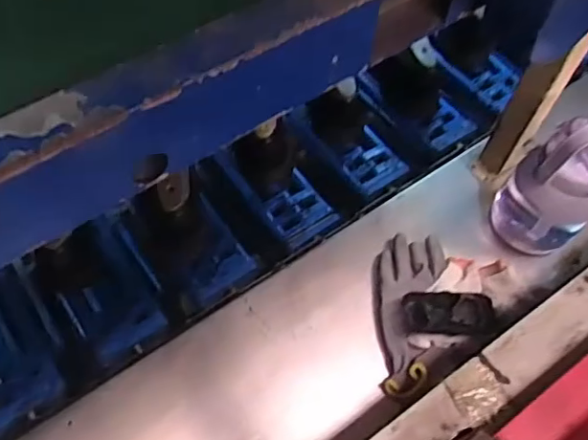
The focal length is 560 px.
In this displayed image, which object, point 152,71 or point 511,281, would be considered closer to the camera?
point 152,71

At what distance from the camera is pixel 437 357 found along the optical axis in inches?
26.56

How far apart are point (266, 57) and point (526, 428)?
0.364 metres

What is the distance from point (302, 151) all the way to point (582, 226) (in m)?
0.401

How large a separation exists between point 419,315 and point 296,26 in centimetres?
41.7

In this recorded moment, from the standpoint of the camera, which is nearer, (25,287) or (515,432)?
(515,432)

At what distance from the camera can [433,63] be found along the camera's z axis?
86.1 centimetres

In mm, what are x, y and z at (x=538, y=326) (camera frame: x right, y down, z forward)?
(238, 104, 546)

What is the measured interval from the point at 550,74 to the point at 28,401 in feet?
2.397

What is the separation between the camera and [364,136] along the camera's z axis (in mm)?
892

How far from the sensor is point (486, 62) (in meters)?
0.955

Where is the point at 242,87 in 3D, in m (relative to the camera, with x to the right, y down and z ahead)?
(-0.035, -0.090, 0.380)

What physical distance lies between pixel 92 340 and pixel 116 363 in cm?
4.3

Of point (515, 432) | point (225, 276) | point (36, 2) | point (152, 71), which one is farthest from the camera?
point (225, 276)

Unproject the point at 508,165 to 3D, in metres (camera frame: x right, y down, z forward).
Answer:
(0.305, -0.077, 0.794)

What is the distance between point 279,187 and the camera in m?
0.834

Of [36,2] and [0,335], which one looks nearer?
[36,2]

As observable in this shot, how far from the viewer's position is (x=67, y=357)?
703 millimetres

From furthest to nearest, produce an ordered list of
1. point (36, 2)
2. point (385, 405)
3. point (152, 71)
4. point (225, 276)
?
point (225, 276)
point (385, 405)
point (36, 2)
point (152, 71)

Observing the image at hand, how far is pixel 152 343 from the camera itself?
72.0cm

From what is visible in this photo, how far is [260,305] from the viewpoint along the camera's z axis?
0.714 metres

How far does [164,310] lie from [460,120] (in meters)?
0.566

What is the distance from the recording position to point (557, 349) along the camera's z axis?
54.1 centimetres
